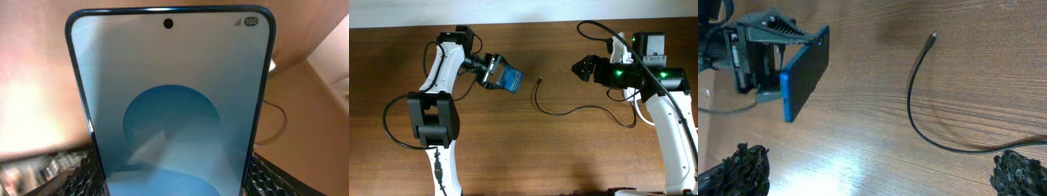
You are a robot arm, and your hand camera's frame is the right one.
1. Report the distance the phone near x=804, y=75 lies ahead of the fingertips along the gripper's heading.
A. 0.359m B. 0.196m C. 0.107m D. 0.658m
B
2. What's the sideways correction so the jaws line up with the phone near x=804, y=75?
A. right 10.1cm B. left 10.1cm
B
